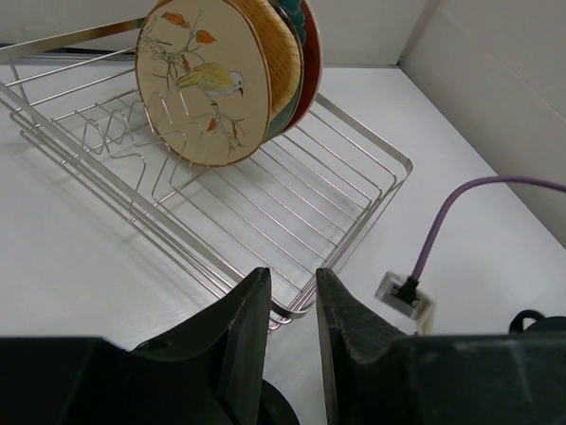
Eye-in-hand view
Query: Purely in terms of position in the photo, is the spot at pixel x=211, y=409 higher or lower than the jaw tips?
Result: Lower.
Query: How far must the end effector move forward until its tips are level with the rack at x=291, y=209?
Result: 0.279 metres.
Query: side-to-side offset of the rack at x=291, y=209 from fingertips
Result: Left by 0.014 metres.
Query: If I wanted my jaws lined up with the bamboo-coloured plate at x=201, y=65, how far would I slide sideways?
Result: Left by 0.117 metres.
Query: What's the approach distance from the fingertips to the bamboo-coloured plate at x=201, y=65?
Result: 0.349 metres.
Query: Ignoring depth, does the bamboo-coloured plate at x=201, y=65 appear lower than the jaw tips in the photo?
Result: No.
